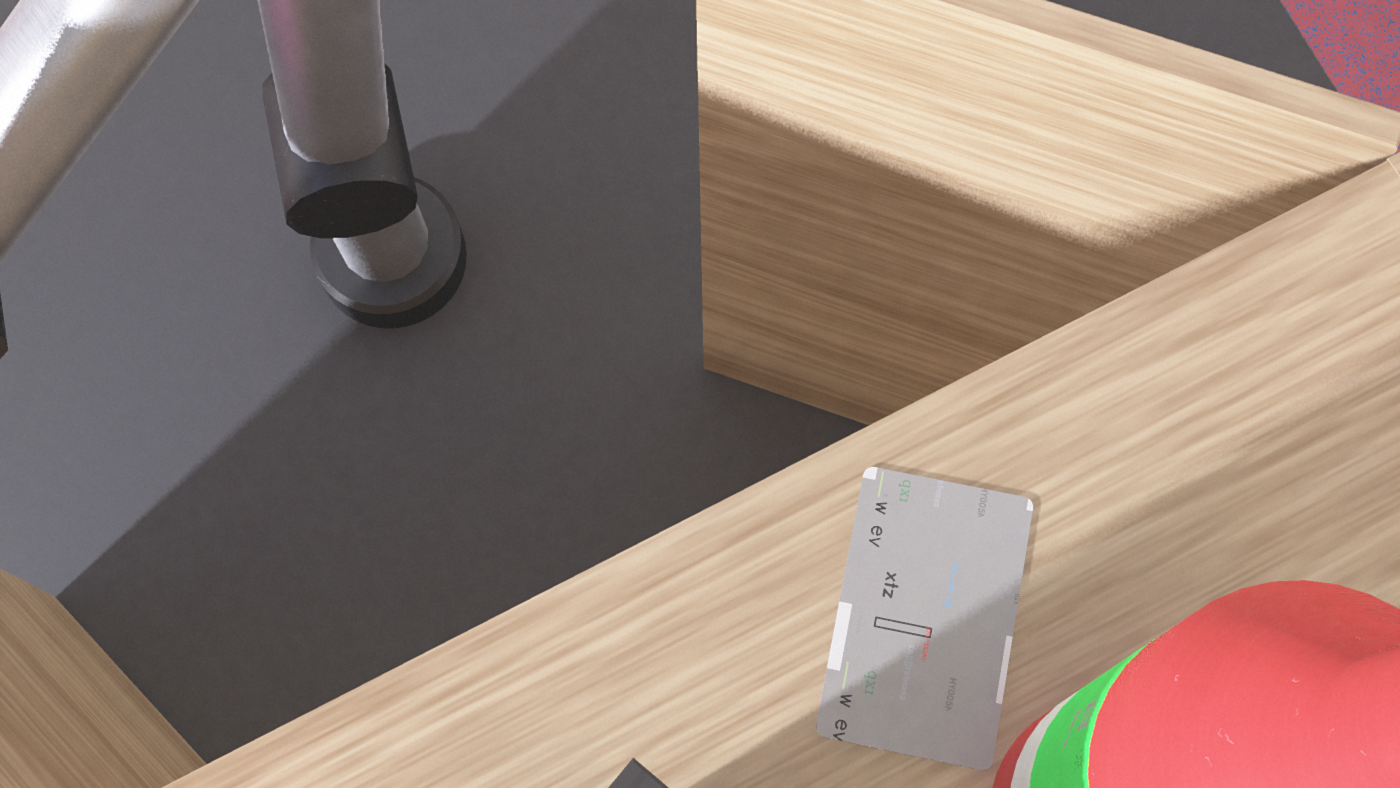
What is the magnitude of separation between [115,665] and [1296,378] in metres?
0.74

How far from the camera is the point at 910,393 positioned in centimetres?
101.8

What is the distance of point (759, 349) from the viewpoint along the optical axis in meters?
1.04

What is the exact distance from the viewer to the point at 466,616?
107.4 cm

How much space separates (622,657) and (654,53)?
69.6cm

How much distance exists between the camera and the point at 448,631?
1.07m

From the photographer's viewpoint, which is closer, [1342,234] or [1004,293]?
[1342,234]

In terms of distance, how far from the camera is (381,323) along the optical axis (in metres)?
1.11

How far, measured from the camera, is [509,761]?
54.5cm

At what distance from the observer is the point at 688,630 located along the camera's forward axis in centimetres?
55.6

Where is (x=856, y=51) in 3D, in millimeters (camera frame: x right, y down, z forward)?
(58, -127, 670)

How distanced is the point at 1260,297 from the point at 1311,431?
0.153 feet

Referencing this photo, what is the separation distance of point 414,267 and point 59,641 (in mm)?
300

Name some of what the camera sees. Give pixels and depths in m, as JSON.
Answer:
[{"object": "card", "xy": [926, 618], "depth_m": 0.556}]

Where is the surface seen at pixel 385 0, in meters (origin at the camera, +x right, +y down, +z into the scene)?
(-0.208, -0.260, 1.193)

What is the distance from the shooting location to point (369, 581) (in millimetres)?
1081

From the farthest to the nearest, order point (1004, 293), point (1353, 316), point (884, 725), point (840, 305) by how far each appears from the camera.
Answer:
point (840, 305) → point (1004, 293) → point (1353, 316) → point (884, 725)

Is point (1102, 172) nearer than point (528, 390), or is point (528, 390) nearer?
point (1102, 172)
